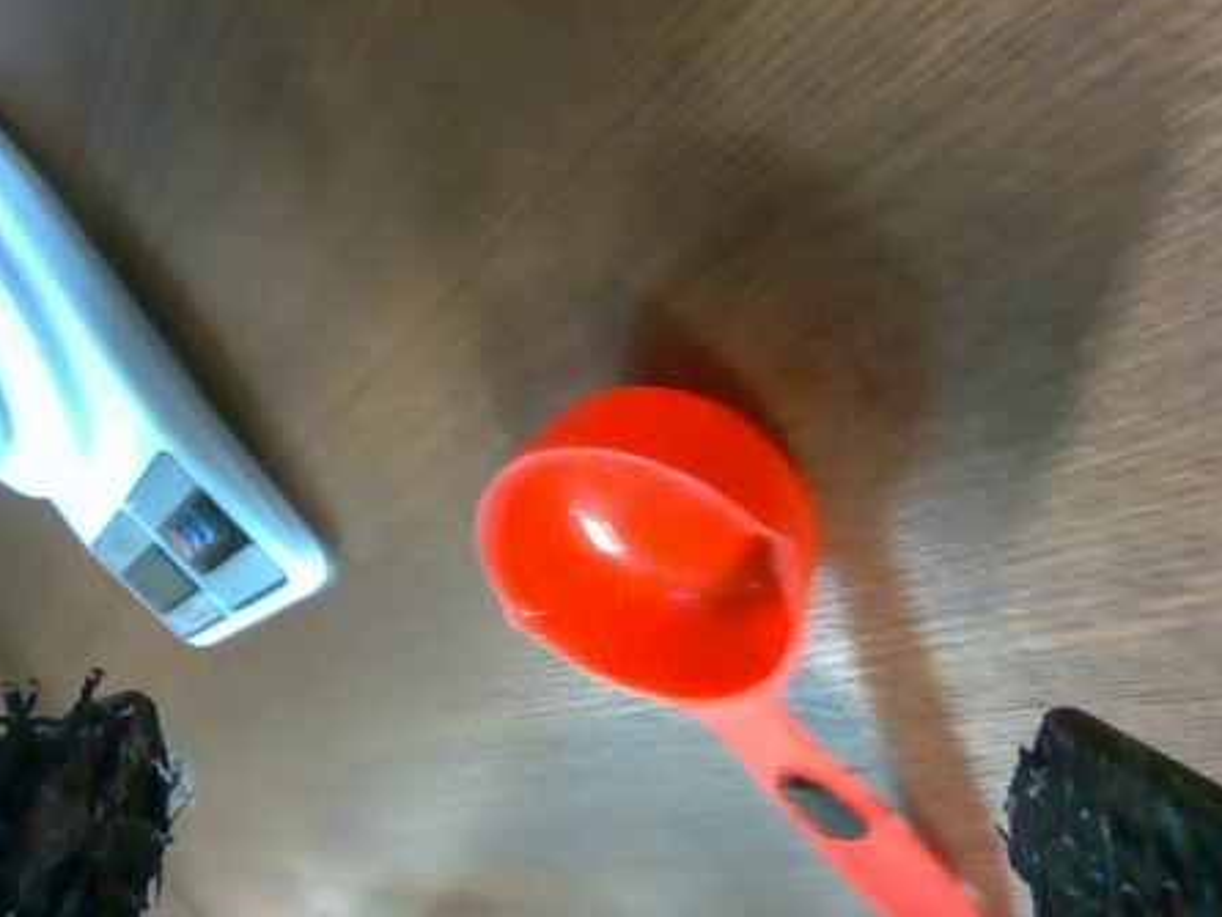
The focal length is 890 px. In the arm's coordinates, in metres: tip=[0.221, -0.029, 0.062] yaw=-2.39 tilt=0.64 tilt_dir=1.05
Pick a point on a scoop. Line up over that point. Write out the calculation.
Scoop: at (646, 514)
Where the gripper would land: (870, 430)
Error right in the picture ≈ -0.036 m
Error up in the picture ≈ -0.030 m
Picture right, in the arm's axes = (cos(yaw), sin(yaw)) = (cos(-2.39), sin(-2.39)) = (-0.731, -0.683)
Picture up, in the arm's axes = (-sin(yaw), cos(yaw)) = (0.683, -0.731)
Move = error right × picture right + error up × picture up = -0.036 × (-0.731, -0.683) + (-0.030) × (0.683, -0.731) = (0.006, 0.047) m
New position = tip + move = (0.221, -0.029) + (0.006, 0.047) = (0.227, 0.018) m
Distance to move = √(0.006² + 0.047²) = 0.047 m
Already lined up (within 0.02 m)? 0.047 ≥ 0.02, so no
